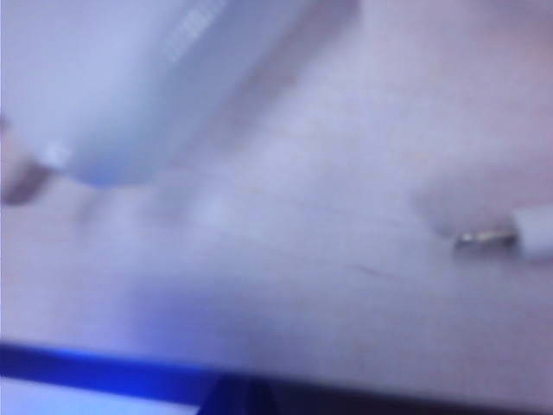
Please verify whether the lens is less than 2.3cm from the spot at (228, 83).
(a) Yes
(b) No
(b)
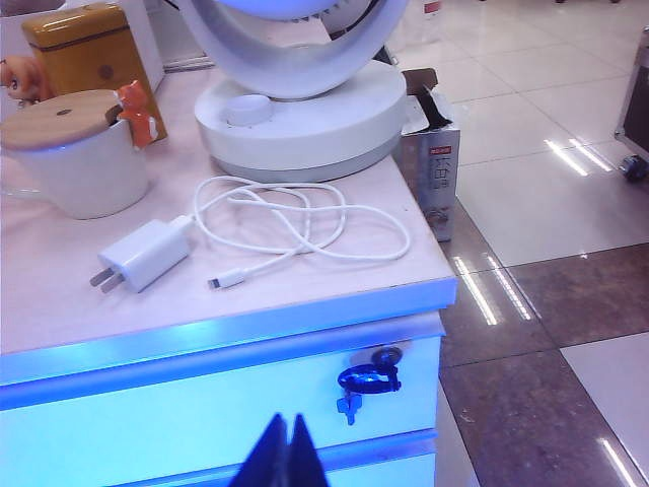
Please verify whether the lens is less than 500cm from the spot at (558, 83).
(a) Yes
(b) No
(a)
